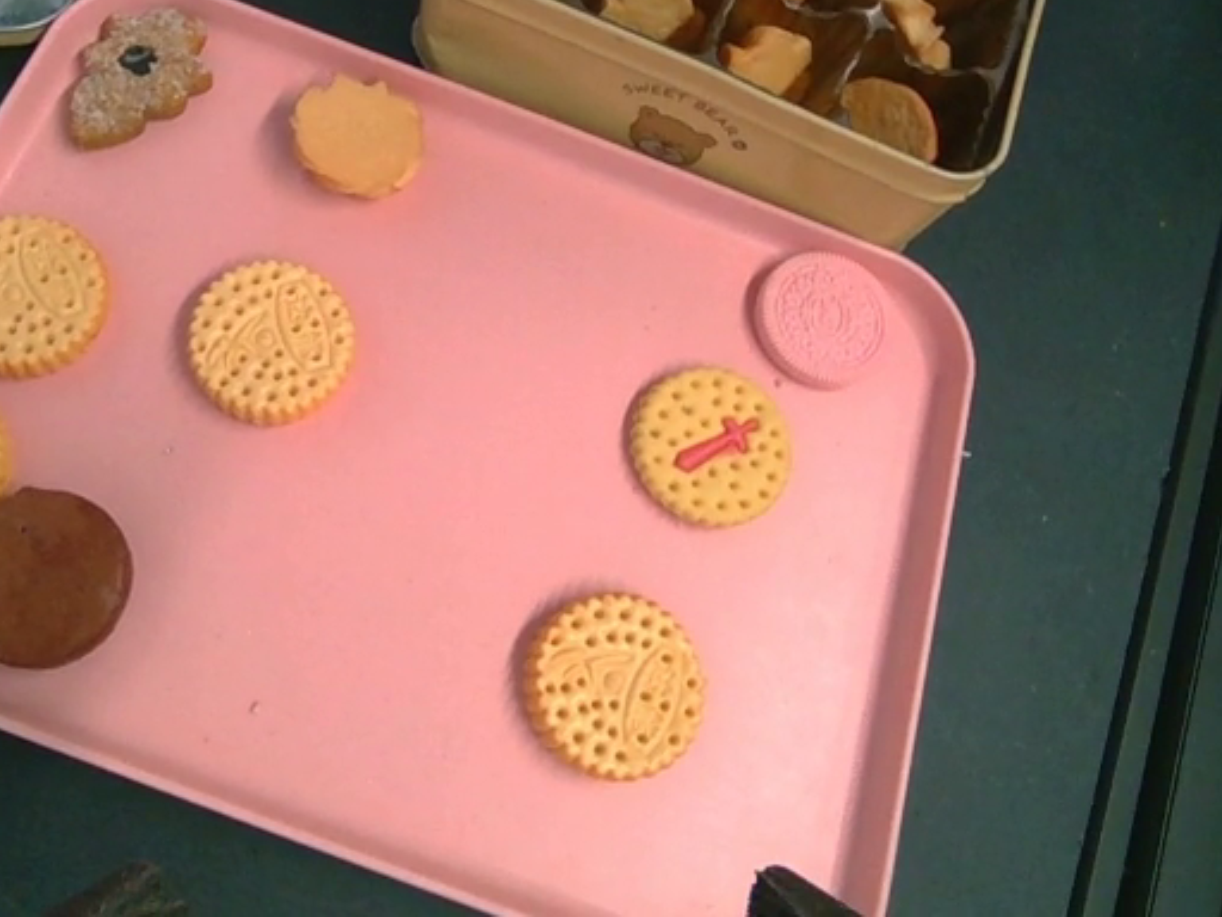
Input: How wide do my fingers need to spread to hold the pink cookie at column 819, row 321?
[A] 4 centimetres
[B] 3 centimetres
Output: A
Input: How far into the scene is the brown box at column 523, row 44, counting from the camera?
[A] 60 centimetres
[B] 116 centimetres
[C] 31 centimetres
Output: C
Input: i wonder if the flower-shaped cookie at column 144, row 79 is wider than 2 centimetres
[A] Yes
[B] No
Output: A
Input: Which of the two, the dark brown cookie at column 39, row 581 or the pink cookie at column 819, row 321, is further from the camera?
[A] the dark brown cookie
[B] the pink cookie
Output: B
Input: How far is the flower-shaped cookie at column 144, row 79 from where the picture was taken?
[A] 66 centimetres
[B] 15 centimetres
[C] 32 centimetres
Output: C
